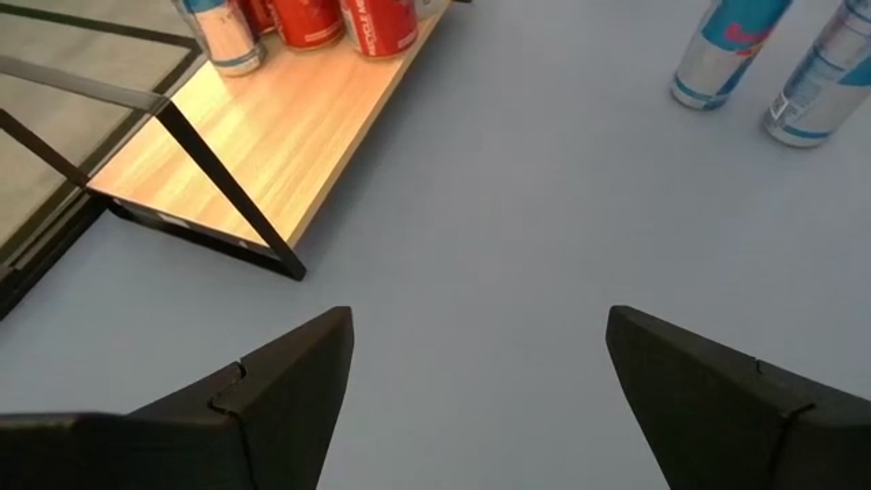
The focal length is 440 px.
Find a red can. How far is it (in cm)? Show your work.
Position in the image: (379, 19)
Edge pixels: (349, 28), (417, 28)
Apparent span = 417 - 349 = 68 px
Actual span: about 6.1 cm
Distance from the camera = focal length * actual span / apparent span = 440 * 6.1 / 68 = 39.5 cm
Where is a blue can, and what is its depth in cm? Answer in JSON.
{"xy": [739, 21], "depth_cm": 32.4}
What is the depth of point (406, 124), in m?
0.418
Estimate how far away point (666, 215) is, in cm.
34.8
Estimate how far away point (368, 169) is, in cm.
39.3
